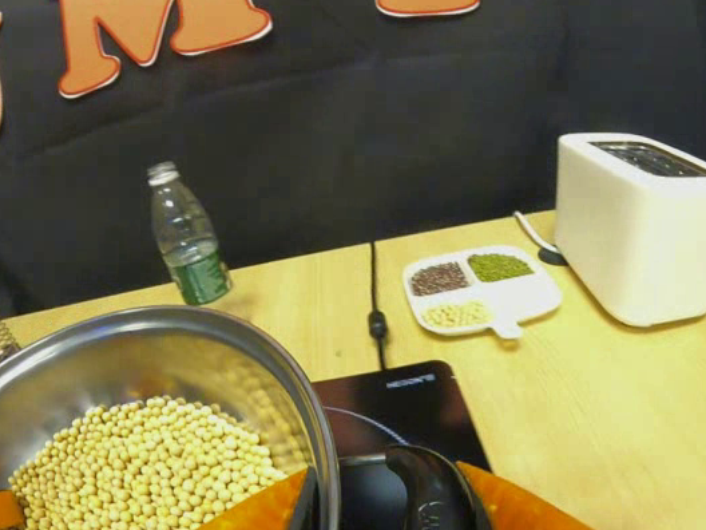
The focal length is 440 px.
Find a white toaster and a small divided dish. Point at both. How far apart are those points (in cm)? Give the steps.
White toaster: pixel (646, 204), depth ≈ 29.0 cm
Small divided dish: pixel (461, 304), depth ≈ 42.7 cm
Offset in the image plane ≈ 15.5 cm
Depth offset = 42.7 − 29.0 = 13.7 cm
Total distance = √(offset in the image plane² + depth offset²) = √(15.5² + 13.7²) = 20.7 cm
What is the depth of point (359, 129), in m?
0.59
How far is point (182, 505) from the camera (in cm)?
18.0
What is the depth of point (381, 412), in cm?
27.9
